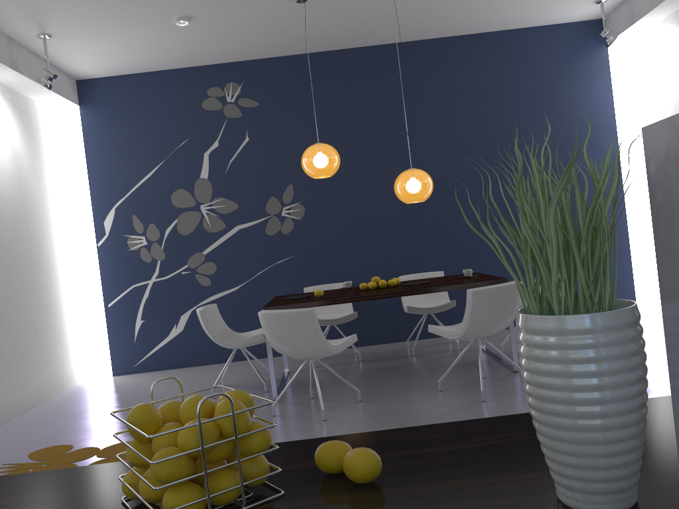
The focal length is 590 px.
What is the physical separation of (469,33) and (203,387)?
4937mm

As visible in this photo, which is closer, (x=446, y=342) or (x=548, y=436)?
(x=548, y=436)

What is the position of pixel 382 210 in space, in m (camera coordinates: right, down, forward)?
(0.50, -0.52, 6.92)

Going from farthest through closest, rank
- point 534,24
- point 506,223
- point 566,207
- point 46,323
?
1. point 534,24
2. point 46,323
3. point 506,223
4. point 566,207

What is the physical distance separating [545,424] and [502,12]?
6.46 metres

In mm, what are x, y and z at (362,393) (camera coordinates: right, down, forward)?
(186, 1130, 4783)

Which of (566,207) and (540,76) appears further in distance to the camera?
(540,76)

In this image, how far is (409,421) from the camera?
3.91m

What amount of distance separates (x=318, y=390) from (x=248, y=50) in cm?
410

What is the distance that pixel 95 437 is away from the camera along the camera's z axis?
443 cm

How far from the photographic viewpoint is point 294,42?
649 cm

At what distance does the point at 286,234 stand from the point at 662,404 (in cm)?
599

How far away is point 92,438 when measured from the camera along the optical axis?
4.40 metres

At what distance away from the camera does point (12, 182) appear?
579cm

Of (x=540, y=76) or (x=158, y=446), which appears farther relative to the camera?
(x=540, y=76)

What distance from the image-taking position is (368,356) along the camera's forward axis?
632 centimetres

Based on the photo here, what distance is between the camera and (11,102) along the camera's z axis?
5.96 metres

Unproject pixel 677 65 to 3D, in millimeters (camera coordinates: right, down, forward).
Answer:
(3512, -1968, 6113)

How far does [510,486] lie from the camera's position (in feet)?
2.65

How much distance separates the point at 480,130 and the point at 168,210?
3785mm

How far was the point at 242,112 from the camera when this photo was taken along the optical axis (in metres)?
6.89

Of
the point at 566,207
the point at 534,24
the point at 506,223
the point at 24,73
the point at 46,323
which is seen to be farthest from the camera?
the point at 534,24

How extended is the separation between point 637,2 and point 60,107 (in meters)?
6.47
